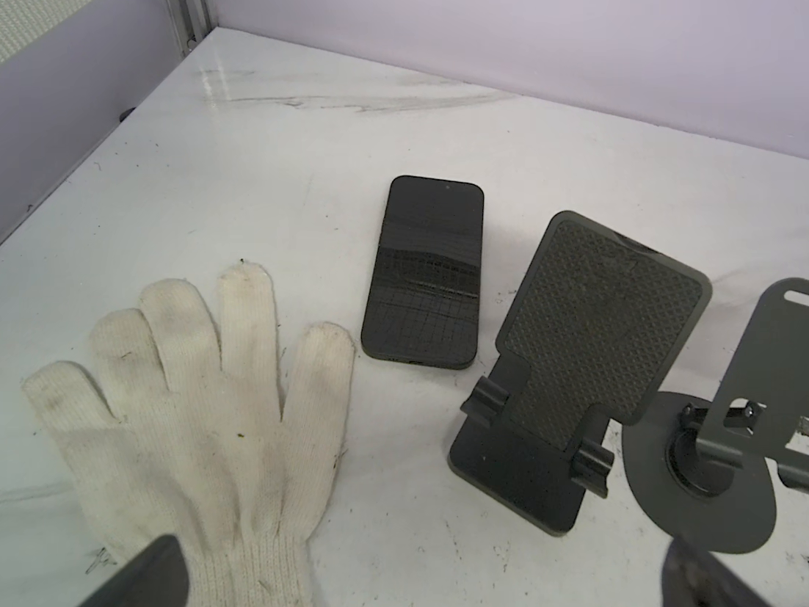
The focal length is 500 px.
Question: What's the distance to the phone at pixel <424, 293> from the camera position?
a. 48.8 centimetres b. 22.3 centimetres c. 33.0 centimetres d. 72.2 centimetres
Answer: c.

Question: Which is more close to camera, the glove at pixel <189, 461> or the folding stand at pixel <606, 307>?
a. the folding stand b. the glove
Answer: a.

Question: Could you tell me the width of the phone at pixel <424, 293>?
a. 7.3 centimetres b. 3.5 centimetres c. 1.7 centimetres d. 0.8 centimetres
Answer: a.

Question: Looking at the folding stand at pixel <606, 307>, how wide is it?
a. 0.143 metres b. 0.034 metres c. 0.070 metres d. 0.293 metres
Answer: c.

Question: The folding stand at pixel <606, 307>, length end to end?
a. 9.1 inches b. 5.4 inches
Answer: b.

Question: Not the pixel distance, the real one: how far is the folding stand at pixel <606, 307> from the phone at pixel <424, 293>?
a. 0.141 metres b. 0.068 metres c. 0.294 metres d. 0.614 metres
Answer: a.

